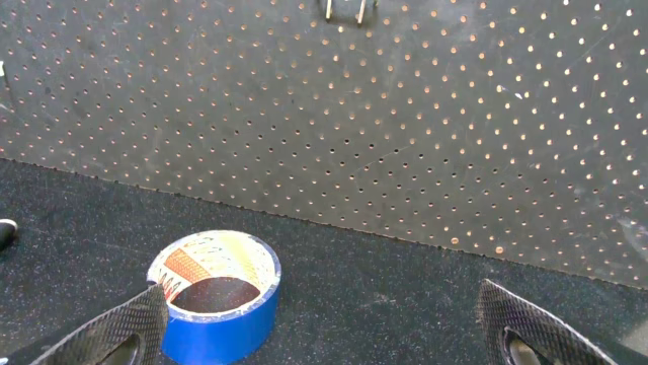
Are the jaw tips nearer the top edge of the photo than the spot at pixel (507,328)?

Yes.

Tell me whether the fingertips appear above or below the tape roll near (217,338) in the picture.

The fingertips appear above the tape roll near (217,338) in the picture.

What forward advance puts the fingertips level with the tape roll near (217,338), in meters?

0.067 meters.

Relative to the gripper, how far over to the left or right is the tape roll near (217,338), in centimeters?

Should be 7.0 centimeters left.

